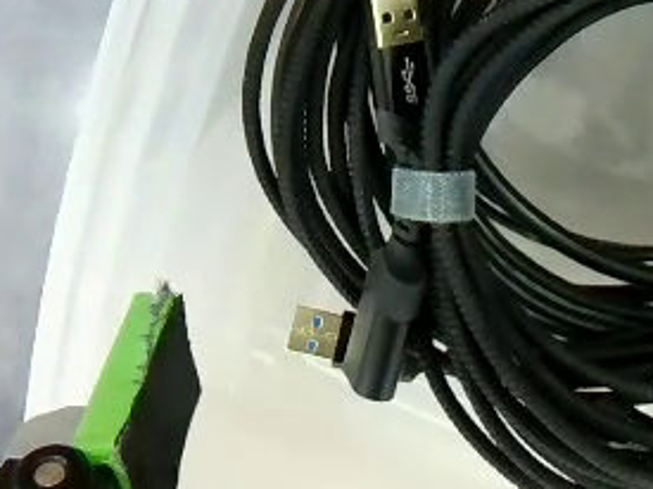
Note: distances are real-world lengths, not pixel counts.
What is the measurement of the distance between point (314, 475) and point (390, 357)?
150 mm

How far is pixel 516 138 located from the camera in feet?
0.805

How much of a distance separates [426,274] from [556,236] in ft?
0.178

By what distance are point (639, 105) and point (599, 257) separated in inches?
1.78

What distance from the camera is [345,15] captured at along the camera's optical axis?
18.7 centimetres

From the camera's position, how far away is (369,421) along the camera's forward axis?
0.315 meters

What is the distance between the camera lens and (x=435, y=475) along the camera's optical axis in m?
0.324

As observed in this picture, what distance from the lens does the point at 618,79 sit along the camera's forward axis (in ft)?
0.754

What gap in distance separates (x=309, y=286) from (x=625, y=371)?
0.372ft

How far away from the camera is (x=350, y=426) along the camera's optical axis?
1.044ft

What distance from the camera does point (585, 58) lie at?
0.229 metres

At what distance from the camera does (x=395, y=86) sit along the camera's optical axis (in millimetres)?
186

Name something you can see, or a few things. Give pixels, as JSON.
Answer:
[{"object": "cables", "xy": [625, 162]}]

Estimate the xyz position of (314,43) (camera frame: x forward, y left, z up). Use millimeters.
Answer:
(191, 3, 45)

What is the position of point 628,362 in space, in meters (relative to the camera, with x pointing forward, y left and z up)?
(0.220, -0.080, -0.033)
